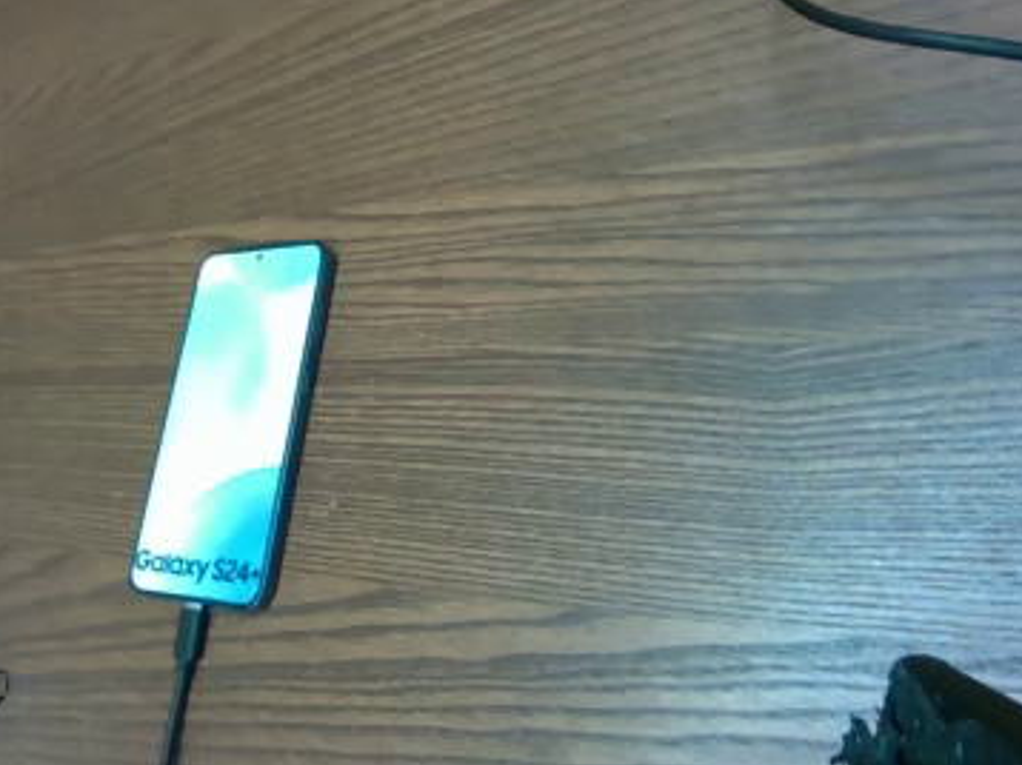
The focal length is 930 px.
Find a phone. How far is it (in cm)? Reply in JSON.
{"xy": [244, 389], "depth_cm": 40.1}
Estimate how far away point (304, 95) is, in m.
0.458
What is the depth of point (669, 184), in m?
0.342
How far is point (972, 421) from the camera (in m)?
0.269
